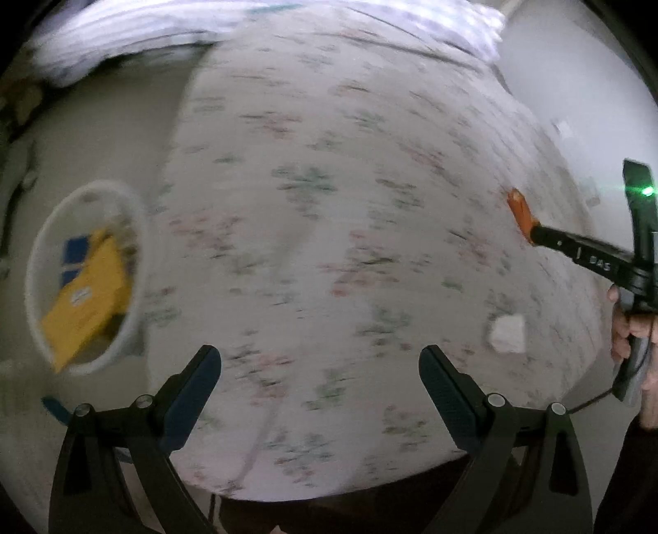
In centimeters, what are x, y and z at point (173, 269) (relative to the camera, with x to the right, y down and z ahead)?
(-10.8, -0.6, 16.1)

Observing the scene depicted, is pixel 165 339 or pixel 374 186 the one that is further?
pixel 374 186

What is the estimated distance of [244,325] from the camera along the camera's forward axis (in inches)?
6.28

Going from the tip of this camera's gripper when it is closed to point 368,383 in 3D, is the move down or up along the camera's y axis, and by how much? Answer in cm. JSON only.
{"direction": "down", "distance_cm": 4.1}

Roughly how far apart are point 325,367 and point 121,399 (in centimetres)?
54.3

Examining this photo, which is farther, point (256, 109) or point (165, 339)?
point (256, 109)

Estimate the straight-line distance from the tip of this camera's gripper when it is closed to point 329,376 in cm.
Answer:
4.6

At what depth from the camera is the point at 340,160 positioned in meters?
0.20

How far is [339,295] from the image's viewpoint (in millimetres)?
175

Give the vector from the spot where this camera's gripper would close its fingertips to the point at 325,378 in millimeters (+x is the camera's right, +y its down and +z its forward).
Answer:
(2, 34, 31)

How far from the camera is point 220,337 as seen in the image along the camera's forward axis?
0.16m

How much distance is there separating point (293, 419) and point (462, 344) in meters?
0.15

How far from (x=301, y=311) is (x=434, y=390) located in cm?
10.3

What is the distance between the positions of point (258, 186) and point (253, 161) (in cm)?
2.6

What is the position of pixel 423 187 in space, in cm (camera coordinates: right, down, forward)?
(9.3, -8.3, 21.1)

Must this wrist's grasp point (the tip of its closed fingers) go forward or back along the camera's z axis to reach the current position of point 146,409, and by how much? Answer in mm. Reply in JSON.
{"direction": "back", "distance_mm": 73}

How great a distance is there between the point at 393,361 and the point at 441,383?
0.09 m

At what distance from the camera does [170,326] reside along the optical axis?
0.503ft

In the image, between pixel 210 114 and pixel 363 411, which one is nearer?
pixel 363 411

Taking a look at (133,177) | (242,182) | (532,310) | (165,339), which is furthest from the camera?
(133,177)

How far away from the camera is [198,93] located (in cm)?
19.7

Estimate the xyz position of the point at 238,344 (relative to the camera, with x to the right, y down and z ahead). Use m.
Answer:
(-0.055, 0.044, 0.157)

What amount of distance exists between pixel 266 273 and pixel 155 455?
13.6 centimetres

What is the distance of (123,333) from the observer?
14.8cm

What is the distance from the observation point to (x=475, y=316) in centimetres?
19.6

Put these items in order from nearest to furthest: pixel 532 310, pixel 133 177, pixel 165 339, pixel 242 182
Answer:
pixel 165 339
pixel 242 182
pixel 532 310
pixel 133 177

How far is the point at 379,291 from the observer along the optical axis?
0.18 m
